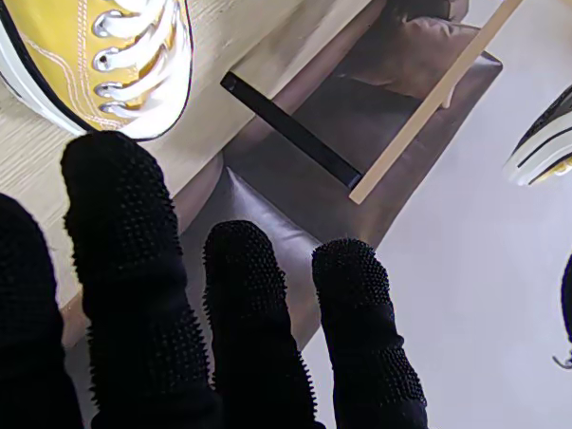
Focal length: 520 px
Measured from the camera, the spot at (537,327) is 0.586 metres away.
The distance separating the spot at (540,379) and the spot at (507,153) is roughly 0.286 metres.
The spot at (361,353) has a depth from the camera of 0.114 metres.
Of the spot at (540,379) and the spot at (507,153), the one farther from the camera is the spot at (507,153).
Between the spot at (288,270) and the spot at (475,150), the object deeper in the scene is the spot at (475,150).
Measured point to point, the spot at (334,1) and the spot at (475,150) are 0.257 metres apart.
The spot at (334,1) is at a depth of 0.642 metres.
